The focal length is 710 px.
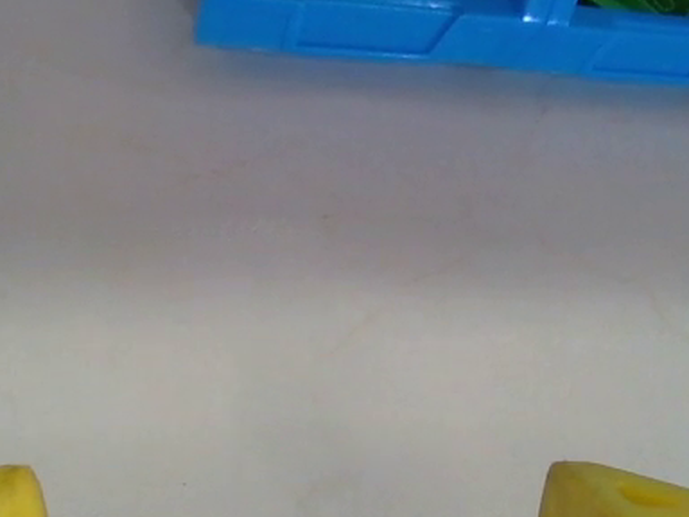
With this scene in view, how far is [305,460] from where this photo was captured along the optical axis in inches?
10.42

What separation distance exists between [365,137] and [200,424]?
0.15 metres

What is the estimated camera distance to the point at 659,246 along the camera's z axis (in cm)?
36.2

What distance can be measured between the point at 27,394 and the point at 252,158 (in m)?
0.13

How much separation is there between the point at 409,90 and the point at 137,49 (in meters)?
0.13

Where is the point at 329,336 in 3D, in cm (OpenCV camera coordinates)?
(-0.7, 3.1, 28.7)

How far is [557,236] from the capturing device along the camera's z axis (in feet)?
1.13

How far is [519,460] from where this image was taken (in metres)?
0.29

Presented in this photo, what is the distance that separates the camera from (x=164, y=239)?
0.916ft

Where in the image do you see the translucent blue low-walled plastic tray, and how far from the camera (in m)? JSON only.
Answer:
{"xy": [460, 33], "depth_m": 0.312}

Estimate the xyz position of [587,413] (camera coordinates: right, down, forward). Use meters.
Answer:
(0.103, 0.066, 0.312)

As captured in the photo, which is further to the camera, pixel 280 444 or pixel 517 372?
pixel 517 372

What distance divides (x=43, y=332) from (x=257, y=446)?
89mm

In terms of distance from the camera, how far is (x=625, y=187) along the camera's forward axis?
14.60 inches

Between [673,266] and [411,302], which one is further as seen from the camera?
[673,266]

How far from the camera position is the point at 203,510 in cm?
24.6

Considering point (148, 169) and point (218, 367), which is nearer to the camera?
point (218, 367)

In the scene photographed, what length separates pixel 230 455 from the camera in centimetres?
25.6
